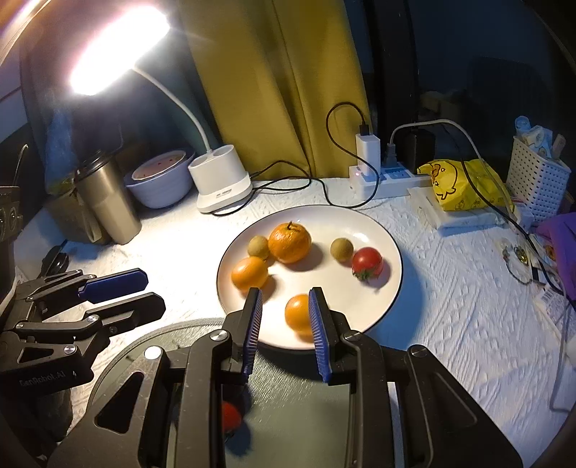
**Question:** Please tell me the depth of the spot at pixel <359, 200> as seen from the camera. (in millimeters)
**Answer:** 313 millimeters

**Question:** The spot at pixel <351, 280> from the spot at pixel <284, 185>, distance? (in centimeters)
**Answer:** 23.1 centimeters

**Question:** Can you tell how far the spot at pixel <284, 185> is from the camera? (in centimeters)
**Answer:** 38.5 centimeters

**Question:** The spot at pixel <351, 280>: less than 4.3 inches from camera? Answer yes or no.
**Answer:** No

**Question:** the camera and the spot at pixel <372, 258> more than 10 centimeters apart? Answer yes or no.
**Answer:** Yes

